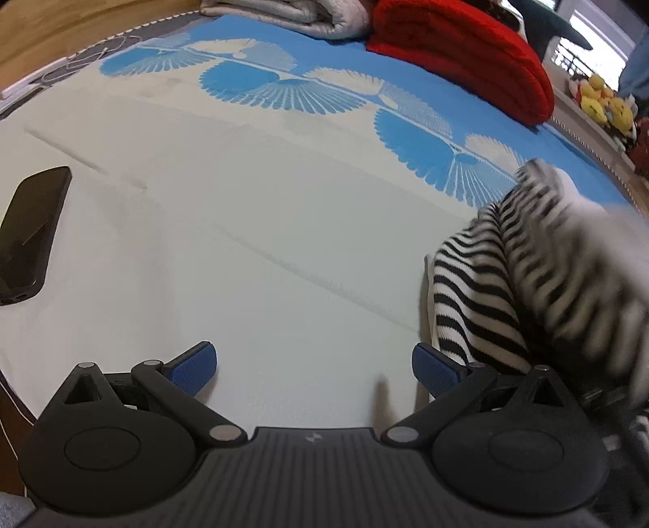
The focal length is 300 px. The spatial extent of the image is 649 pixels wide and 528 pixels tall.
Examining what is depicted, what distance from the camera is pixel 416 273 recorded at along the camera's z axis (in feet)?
0.813

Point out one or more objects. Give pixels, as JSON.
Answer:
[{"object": "dark phone", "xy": [31, 236]}]

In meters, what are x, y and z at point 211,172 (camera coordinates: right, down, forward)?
(-0.102, -0.094, 0.266)

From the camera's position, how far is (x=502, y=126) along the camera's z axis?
22.18 inches

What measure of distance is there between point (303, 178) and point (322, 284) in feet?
0.390

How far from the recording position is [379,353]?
20.1 centimetres

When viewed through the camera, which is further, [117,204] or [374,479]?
[117,204]

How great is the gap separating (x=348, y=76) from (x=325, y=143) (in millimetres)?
276

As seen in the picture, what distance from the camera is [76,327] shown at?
6.02 inches

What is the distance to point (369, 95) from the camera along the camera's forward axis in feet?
1.452

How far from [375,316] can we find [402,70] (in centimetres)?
65.4

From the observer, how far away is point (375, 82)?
0.495 m

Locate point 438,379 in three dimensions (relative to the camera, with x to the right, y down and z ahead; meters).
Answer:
(0.050, 0.045, 0.111)

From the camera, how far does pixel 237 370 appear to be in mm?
175

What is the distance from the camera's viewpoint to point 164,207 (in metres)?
0.232

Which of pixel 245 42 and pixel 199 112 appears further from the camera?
pixel 245 42

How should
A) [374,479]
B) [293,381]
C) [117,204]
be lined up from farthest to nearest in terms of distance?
[117,204], [293,381], [374,479]

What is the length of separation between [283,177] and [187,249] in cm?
11.8
